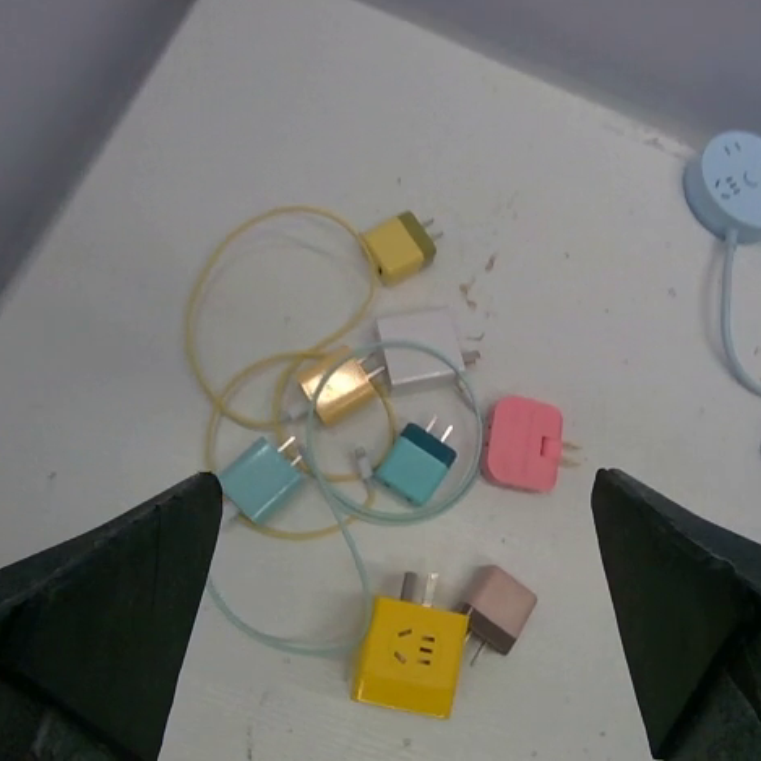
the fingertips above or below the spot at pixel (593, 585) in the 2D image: above
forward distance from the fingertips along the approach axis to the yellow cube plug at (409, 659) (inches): 1.5
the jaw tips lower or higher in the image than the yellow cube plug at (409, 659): higher
